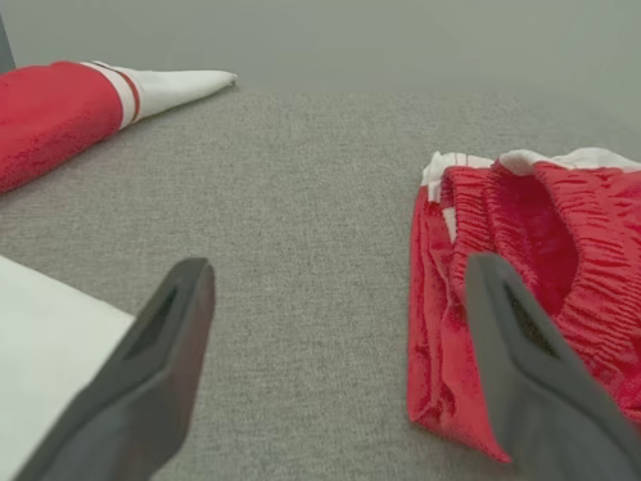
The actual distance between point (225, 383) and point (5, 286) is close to 8cm.
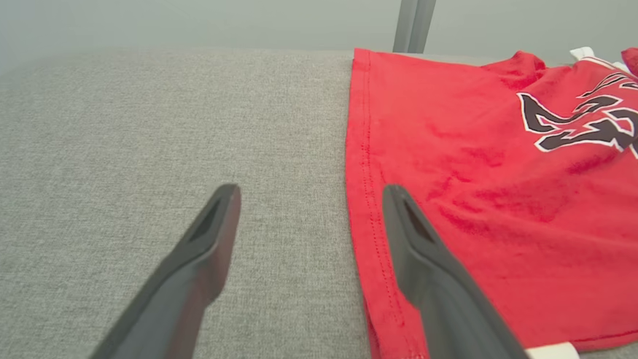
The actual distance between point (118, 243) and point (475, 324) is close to 19cm.
